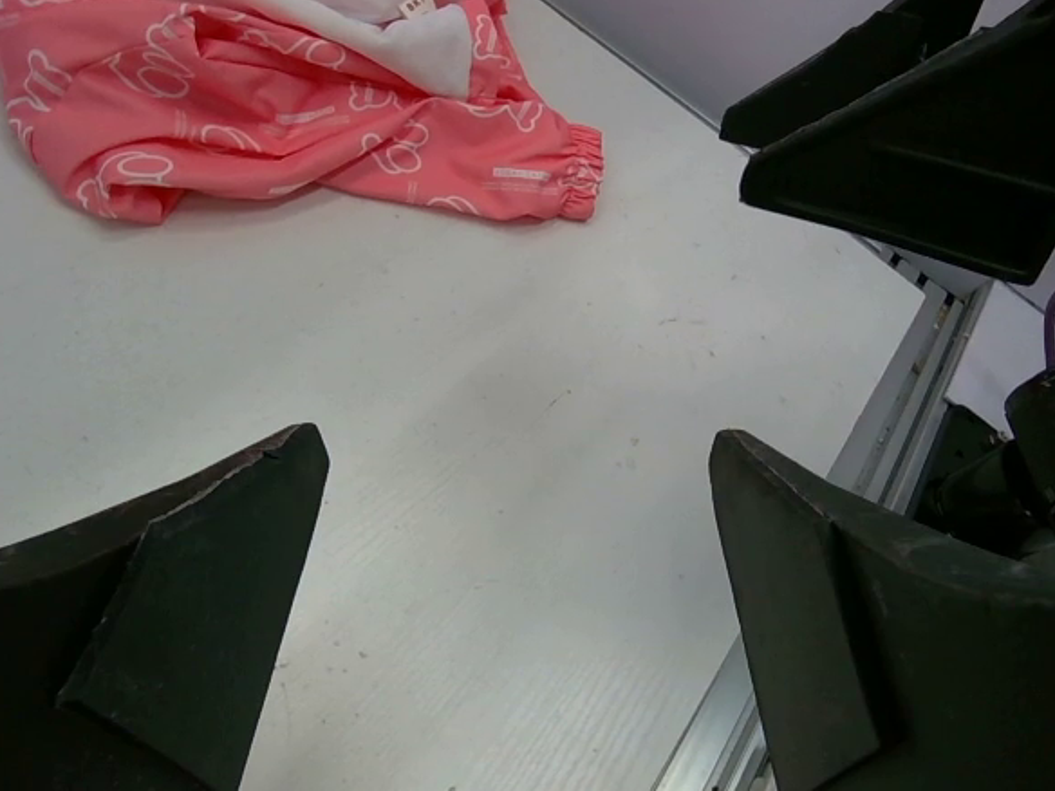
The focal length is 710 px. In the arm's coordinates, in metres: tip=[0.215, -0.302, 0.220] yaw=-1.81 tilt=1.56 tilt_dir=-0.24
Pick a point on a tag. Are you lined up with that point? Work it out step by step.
Tag: at (412, 0)
Going straight down, the gripper lands at: (370, 686)
Offset right in the picture ≈ -0.048 m, ignoring height (the point only appears right of the landing spot because of the viewpoint)
Offset up in the picture ≈ 0.398 m
Picture right, in the arm's axes = (cos(yaw), sin(yaw)) = (cos(-1.81), sin(-1.81)) = (-0.237, -0.972)
Picture up, in the arm's axes = (-sin(yaw), cos(yaw)) = (0.972, -0.237)
Move = offset right × picture right + offset up × picture up = -0.048 × (-0.237, -0.972) + 0.398 × (0.972, -0.237) = (0.398, -0.048) m
New position = tip + move = (0.215, -0.302) + (0.398, -0.048) = (0.613, -0.350) m
Length of the move = √(0.398² + (-0.048)²) = 0.401 m
Lined up (within 0.02 m)? 0.401 ≥ 0.02, so no
